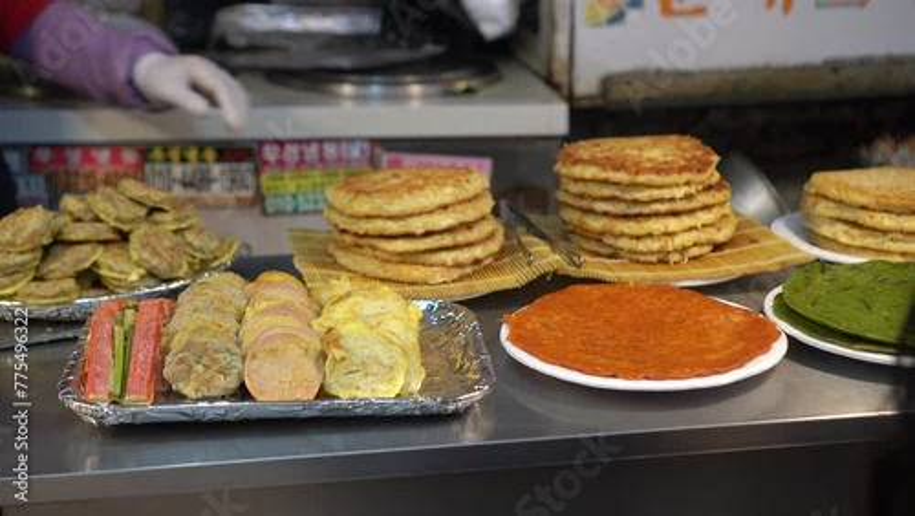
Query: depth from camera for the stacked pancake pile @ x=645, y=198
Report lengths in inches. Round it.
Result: 65 in
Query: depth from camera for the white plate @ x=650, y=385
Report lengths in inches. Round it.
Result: 54 in
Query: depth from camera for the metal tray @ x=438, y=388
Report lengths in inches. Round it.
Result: 54 in
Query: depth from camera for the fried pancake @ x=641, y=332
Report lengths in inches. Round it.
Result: 58 in
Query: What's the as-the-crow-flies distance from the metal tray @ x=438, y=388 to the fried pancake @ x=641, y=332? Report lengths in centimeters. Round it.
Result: 21 cm
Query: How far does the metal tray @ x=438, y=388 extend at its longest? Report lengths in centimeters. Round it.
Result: 35 cm
